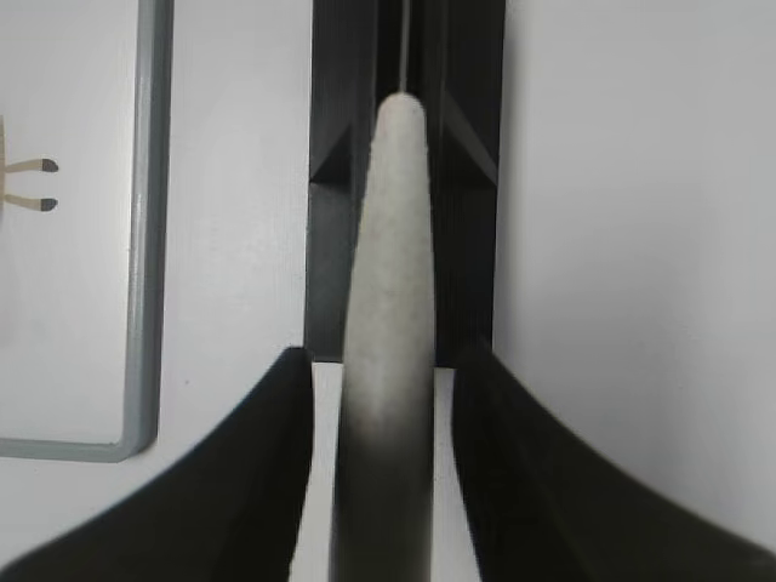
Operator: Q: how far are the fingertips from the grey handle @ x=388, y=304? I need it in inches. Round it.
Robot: ~1 inch
